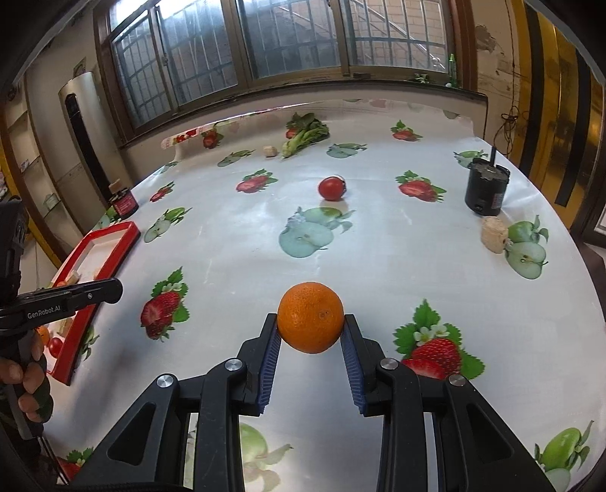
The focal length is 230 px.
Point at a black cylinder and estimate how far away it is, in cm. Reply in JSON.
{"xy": [487, 187], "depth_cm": 21.7}
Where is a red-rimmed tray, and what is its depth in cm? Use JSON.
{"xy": [114, 237], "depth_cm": 34.3}
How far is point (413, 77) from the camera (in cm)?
86.0
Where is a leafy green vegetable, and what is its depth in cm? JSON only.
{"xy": [305, 133], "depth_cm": 47.2}
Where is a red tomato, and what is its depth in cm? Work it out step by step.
Pixel: (332, 188)
Endpoints: (317, 188), (346, 188)
Apparent size = 346 - 317 = 29 px
Physical size ~ 3.7 cm
Distance = focal length * physical size / apparent size = 230 * 3.7 / 29 = 29.3 cm
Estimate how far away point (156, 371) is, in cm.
16.4
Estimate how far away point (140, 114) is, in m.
1.406
